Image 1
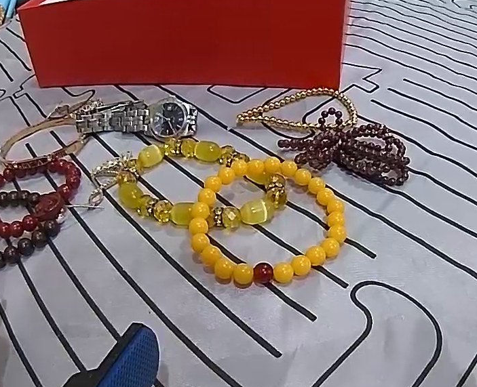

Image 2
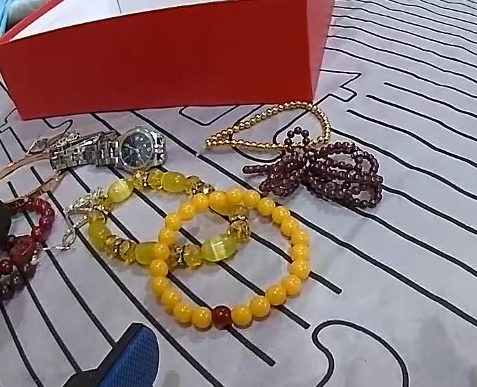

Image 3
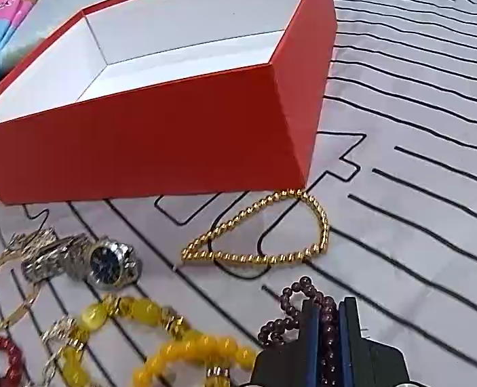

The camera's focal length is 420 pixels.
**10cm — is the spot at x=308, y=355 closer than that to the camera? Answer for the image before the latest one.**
no

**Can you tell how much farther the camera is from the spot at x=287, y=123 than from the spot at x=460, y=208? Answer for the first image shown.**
It's 5.1cm deeper.

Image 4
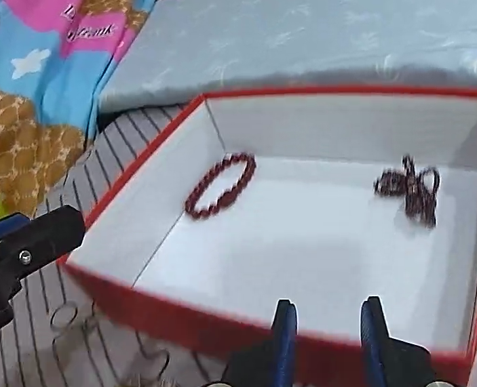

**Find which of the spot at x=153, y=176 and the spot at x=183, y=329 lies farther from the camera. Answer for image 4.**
The spot at x=153, y=176.

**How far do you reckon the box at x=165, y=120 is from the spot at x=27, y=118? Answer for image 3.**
Roughly 8.3cm in a straight line.

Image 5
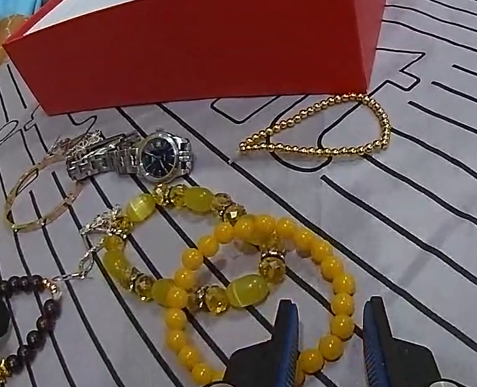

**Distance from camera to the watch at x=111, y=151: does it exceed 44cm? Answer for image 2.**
no

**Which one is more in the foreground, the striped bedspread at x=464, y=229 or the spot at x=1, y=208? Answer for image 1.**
The striped bedspread at x=464, y=229 is the nearer one.

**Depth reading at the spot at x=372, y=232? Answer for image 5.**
The depth is 14.2cm.

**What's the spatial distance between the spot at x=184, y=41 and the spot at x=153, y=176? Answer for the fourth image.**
Roughly 32.7cm in a straight line.

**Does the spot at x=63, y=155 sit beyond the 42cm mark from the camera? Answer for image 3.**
no

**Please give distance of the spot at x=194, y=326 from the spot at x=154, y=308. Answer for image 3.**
Roughly 1.9cm.

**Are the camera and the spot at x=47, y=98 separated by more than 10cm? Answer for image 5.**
yes

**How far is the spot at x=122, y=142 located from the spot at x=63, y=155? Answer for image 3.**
~4.5cm

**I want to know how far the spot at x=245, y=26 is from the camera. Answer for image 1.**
Roughly 22.6cm from the viewpoint.

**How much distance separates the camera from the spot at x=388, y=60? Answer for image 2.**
The spot at x=388, y=60 sits about 25.8cm away.

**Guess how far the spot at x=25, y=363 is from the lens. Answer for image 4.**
27.3cm or so.

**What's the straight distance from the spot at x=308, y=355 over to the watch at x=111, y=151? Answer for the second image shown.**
15.5cm

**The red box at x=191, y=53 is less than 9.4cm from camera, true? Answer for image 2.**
no

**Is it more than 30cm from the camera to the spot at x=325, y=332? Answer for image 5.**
no

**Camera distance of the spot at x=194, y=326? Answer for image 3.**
The depth is 16.4cm.

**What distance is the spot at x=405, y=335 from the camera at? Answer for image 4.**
Around 19.6cm.

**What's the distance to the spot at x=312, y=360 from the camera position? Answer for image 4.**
It's roughly 15.9cm from the lens.

